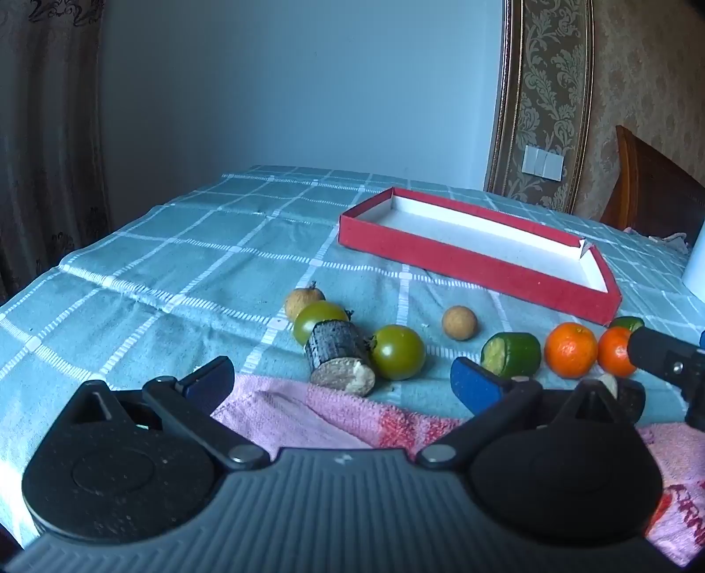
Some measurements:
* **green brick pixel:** not found
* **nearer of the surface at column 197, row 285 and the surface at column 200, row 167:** surface at column 197, row 285
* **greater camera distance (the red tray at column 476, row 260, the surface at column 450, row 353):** red tray at column 476, row 260
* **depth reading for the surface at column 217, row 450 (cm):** 6.3
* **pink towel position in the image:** column 317, row 414
